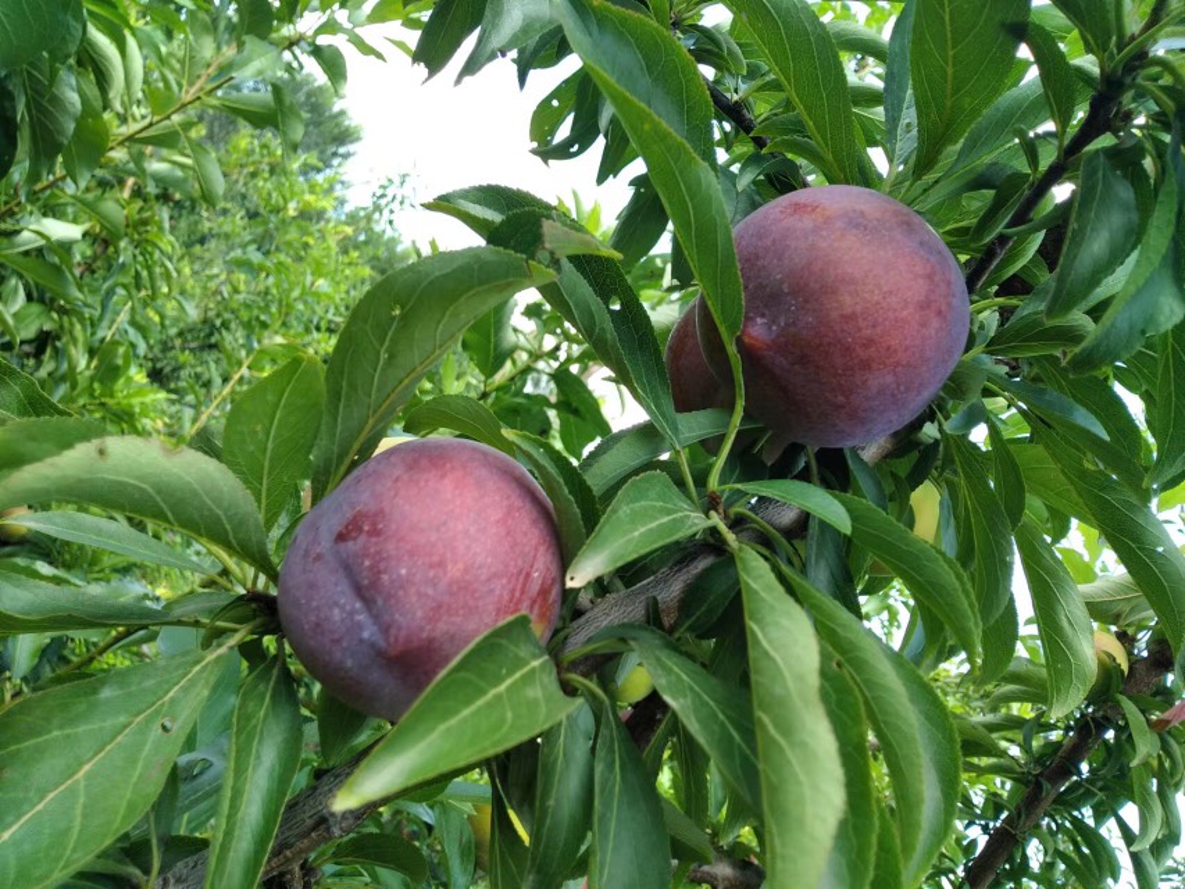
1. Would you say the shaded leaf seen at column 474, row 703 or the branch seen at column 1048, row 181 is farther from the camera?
The branch.
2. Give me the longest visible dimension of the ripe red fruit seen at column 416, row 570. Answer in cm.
6.1 cm.
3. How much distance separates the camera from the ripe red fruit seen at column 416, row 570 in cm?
29.1 cm.
